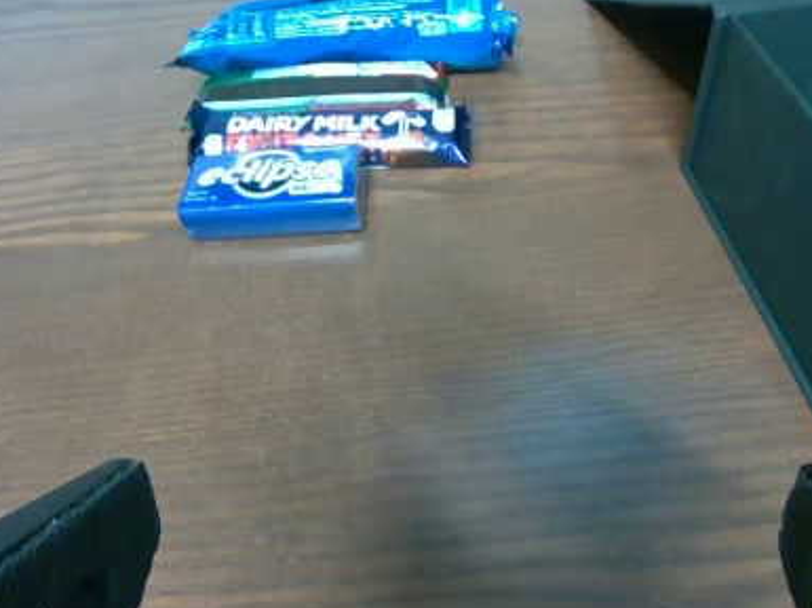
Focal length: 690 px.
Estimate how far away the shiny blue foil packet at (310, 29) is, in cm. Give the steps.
True span ≈ 17.0 cm
Edges: (196, 31), (517, 26)
Apparent span = √((517 − 196)² + (31 − 26)²) = 321 px
Depth = focal length × true span ÷ apparent span = 690 × 17.0 ÷ 321 = 36.5 cm
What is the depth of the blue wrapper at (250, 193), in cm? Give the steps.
True span ≈ 8.0 cm
Edges: (183, 198), (366, 187)
Apparent span = √((366 − 183)² + (198 − 187)²) = 183 px
Depth = focal length × true span ÷ apparent span = 690 × 8.0 ÷ 183 = 30.2 cm
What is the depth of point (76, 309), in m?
0.286
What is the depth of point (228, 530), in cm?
22.1
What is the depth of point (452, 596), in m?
0.205
